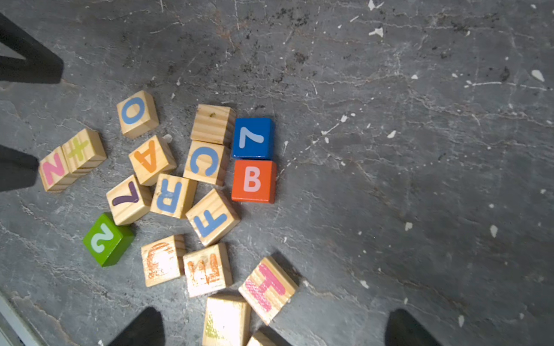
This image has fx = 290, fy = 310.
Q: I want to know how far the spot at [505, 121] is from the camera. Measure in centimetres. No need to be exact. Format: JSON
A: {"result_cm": 19}
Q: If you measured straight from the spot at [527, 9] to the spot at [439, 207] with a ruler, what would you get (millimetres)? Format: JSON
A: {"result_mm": 149}
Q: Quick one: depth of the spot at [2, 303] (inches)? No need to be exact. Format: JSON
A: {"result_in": 11}
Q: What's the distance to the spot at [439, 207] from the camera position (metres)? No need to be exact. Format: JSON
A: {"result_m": 0.20}
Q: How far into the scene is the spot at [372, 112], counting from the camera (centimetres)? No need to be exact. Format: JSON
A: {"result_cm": 22}
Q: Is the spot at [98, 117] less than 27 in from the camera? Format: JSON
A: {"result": true}
